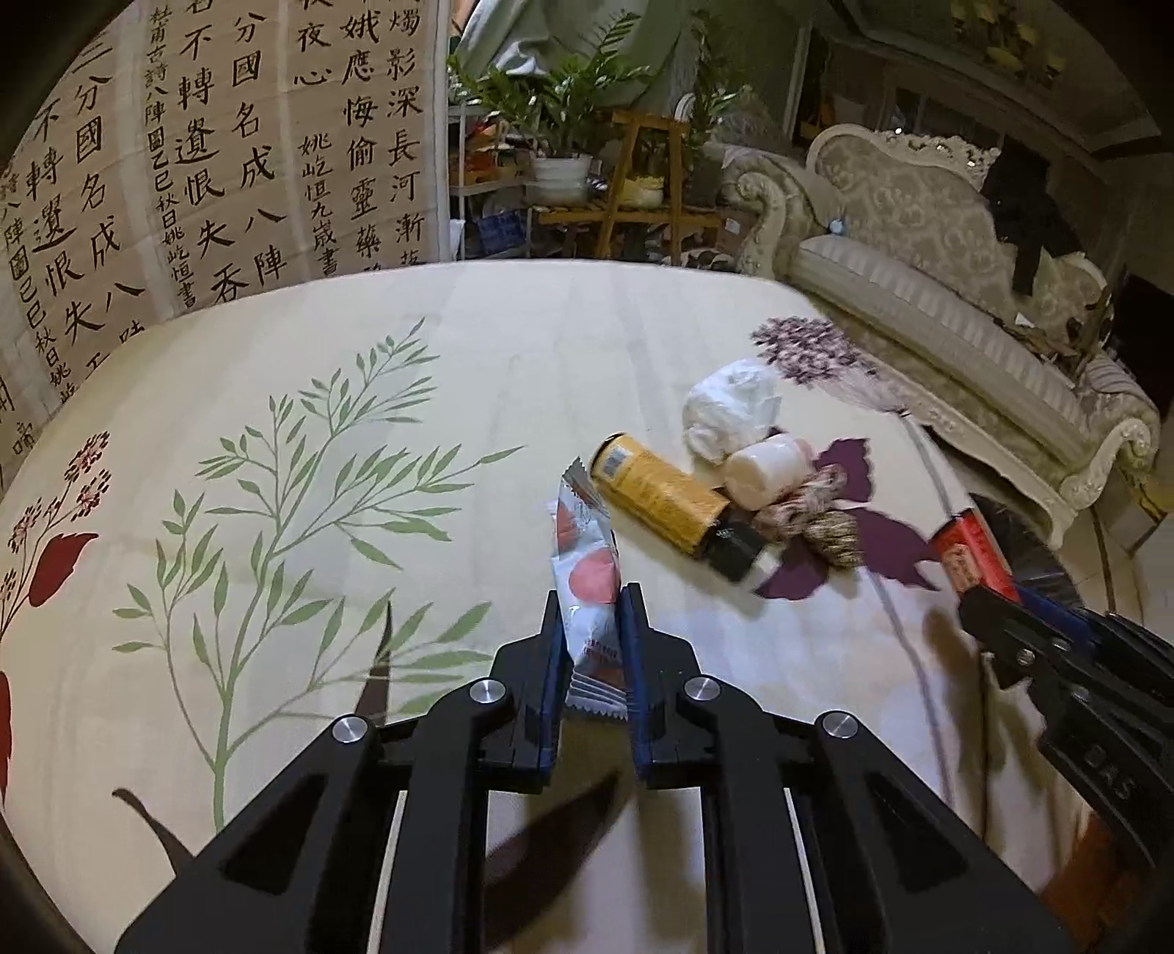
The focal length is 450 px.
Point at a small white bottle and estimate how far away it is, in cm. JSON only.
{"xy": [767, 470], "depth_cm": 16.6}
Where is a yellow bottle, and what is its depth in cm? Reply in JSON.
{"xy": [661, 496], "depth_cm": 16.1}
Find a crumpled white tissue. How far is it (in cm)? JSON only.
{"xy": [731, 408], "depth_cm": 18.0}
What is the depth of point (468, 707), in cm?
7.0
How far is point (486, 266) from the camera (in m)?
0.342
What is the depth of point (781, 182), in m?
1.140
